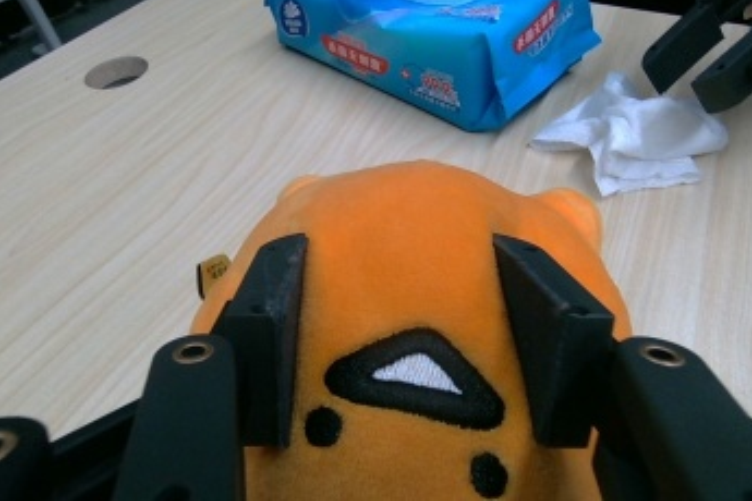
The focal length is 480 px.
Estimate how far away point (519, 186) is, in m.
0.258
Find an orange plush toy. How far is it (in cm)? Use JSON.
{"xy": [417, 225], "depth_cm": 9.6}
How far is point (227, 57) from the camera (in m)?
0.373
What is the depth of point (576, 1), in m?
0.289
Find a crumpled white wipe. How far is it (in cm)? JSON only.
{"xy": [635, 136], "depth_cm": 24.1}
